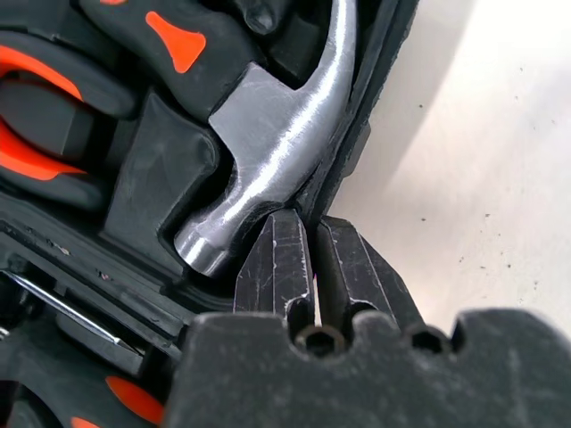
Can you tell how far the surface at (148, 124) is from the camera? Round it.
about 12 centimeters
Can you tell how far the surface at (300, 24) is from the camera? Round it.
about 11 centimeters
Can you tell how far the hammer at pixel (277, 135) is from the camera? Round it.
about 10 centimeters
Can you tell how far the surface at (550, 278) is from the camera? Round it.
about 12 centimeters
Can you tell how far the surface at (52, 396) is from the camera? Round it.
about 12 centimeters
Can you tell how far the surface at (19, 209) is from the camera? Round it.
about 13 centimeters
